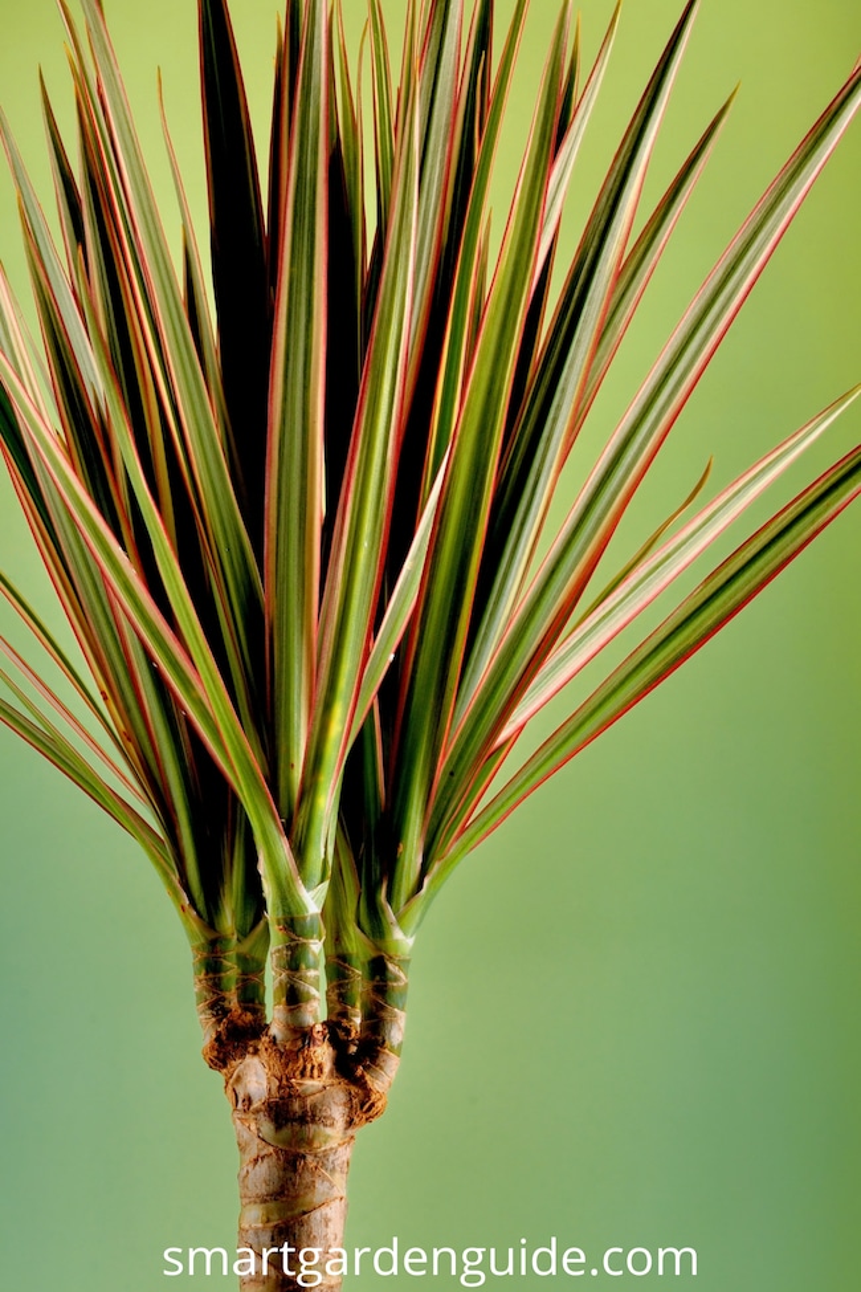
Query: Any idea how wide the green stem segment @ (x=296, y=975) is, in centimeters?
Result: 1.6 centimeters
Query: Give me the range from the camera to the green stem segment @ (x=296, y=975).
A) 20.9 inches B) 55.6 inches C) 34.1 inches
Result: A
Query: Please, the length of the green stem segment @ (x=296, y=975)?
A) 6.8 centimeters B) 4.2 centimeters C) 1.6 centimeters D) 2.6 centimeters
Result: B
